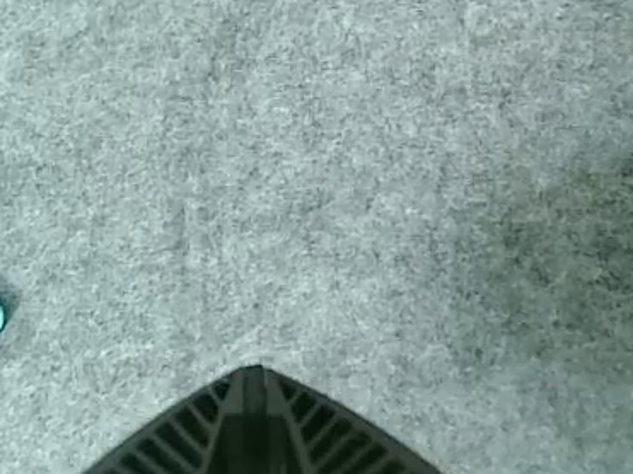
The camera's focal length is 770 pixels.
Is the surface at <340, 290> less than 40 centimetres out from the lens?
Yes.
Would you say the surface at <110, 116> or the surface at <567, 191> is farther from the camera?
The surface at <110, 116>.
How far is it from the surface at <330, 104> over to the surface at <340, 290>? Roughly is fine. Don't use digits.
Six centimetres.
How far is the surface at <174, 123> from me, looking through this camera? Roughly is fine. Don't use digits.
Twenty-five centimetres.
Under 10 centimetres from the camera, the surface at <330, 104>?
No.
